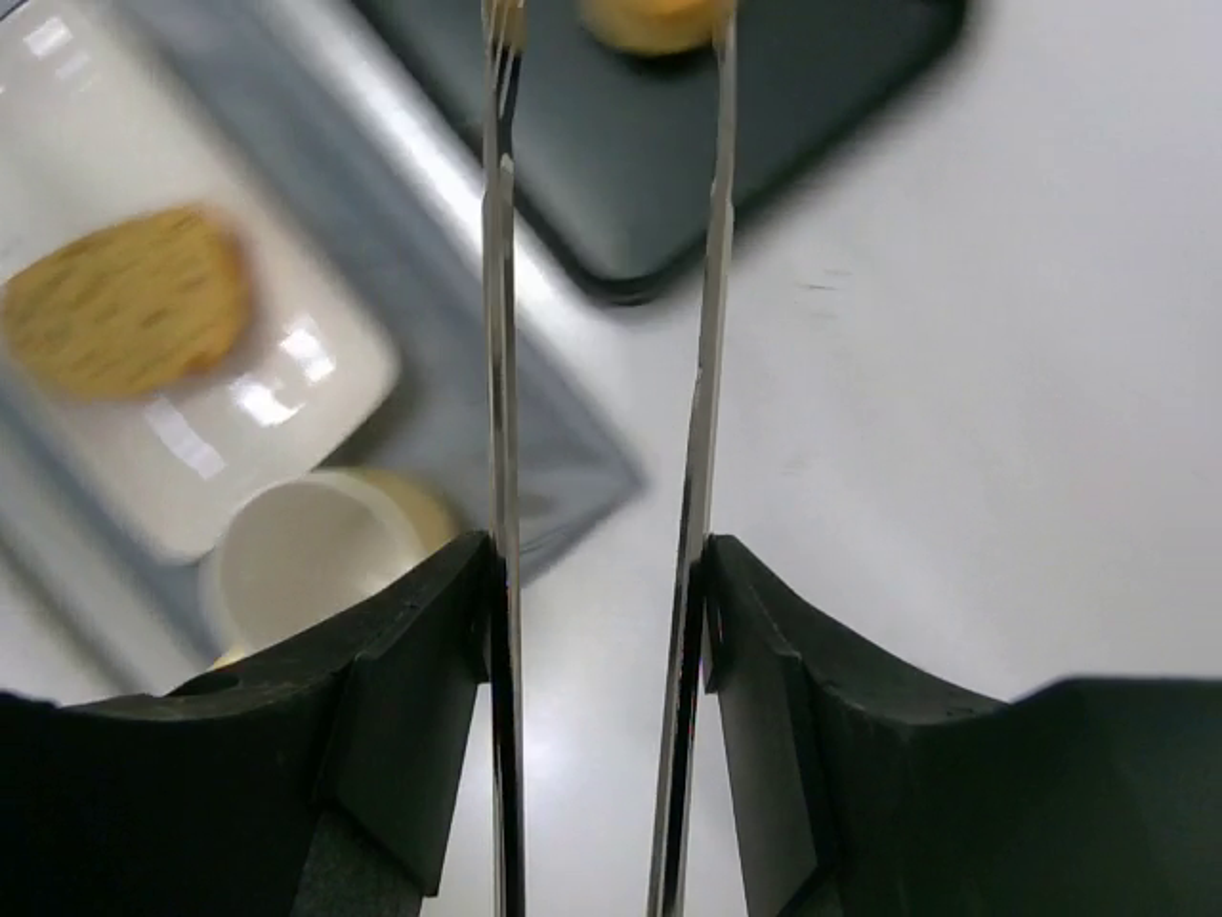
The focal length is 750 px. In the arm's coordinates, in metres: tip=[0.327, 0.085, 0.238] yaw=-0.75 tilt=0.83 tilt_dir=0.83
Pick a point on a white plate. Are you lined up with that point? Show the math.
White plate: pixel (104, 144)
Spot straight below the gripper: (623, 475)
Offset right in the picture: about -0.251 m
Offset up in the picture: about 0.160 m
Picture right, in the arm's axes = (cos(yaw), sin(yaw)) = (cos(-0.75), sin(-0.75)) = (0.732, -0.682)
Picture up, in the arm's axes = (-sin(yaw), cos(yaw)) = (0.682, 0.732)
Move = offset right * picture right + offset up * picture up = -0.251 * (0.732, -0.682) + 0.160 * (0.682, 0.732) = (-0.075, 0.288) m
New position = tip + move = (0.327, 0.085) + (-0.075, 0.288) = (0.252, 0.373) m
Length of the move = sqrt((-0.075)^2 + 0.288^2) = 0.298 m
Lined up (within 0.02 m)? 0.298 >= 0.02, so no
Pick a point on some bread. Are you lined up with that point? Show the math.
Bread: pixel (138, 306)
Spot straight below the gripper: (623, 475)
Offset right in the picture: about -0.224 m
Offset up in the picture: about 0.079 m
Picture right, in the arm's axes = (cos(yaw), sin(yaw)) = (cos(-0.75), sin(-0.75)) = (0.732, -0.682)
Picture up, in the arm's axes = (-sin(yaw), cos(yaw)) = (0.682, 0.732)
Move = offset right * picture right + offset up * picture up = -0.224 * (0.732, -0.682) + 0.079 * (0.682, 0.732) = (-0.110, 0.211) m
New position = tip + move = (0.327, 0.085) + (-0.110, 0.211) = (0.217, 0.296) m
Length of the move = sqrt((-0.110)^2 + 0.211^2) = 0.238 m
Lined up (within 0.02 m)? 0.238 >= 0.02, so no
